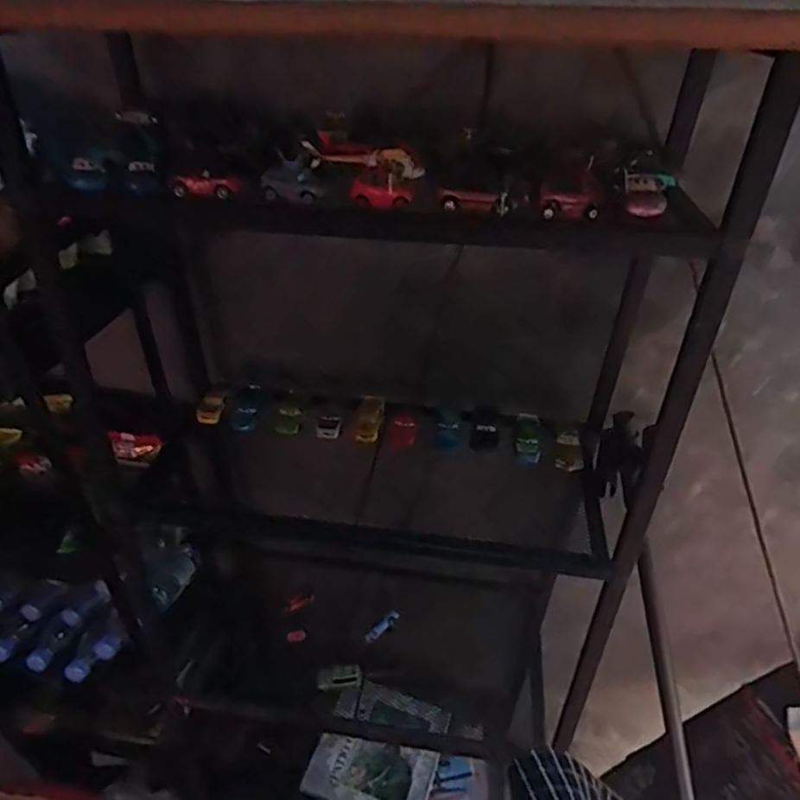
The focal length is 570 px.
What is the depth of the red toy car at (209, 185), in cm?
46.6
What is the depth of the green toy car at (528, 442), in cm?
73.7
